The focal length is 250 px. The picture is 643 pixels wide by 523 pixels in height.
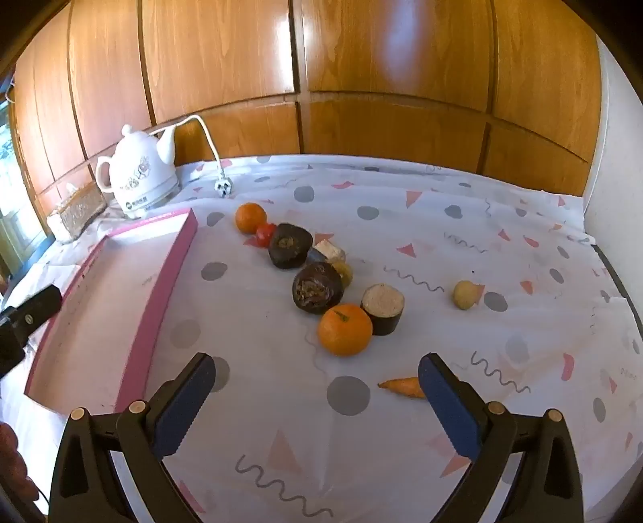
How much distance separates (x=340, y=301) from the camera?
206mm

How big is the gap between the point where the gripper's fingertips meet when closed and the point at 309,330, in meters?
0.072

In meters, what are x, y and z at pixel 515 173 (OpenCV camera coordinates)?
(0.453, -0.241, 0.383)

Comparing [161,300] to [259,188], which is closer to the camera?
[161,300]

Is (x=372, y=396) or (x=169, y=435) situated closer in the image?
(x=169, y=435)

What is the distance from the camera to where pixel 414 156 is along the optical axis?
16.95 inches

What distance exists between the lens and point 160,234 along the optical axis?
0.320 meters

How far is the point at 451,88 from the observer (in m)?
0.309

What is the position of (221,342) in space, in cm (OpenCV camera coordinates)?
(-7.8, 5.1, 19.1)

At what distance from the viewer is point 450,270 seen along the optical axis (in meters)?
0.250

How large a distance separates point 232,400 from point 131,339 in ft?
0.418

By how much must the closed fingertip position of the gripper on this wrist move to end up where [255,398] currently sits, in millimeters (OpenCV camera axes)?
(-43, 47, 28)

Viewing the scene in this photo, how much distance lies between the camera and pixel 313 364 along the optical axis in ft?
0.580

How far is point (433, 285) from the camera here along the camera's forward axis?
0.234 metres

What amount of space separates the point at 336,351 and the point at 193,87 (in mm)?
580

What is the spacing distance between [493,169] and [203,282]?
0.583 m

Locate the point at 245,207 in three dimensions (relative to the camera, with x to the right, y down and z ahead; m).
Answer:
(-0.087, -0.089, 0.289)

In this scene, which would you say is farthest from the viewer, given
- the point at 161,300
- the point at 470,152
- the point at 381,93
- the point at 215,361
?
the point at 470,152

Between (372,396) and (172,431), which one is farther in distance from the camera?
(372,396)

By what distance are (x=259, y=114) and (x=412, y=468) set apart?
0.576 meters

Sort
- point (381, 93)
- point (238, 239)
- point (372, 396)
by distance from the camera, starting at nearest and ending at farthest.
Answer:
point (372, 396) < point (238, 239) < point (381, 93)

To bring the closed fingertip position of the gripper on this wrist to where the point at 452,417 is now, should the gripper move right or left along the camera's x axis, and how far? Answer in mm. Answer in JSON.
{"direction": "right", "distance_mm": 48}

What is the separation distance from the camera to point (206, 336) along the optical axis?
19.5 centimetres

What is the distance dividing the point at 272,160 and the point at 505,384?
1.656ft

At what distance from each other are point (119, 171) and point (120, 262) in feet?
0.701

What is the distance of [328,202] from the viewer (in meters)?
0.350

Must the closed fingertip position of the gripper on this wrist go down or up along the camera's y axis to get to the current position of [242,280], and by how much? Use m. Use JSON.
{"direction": "up", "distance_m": 0.036}
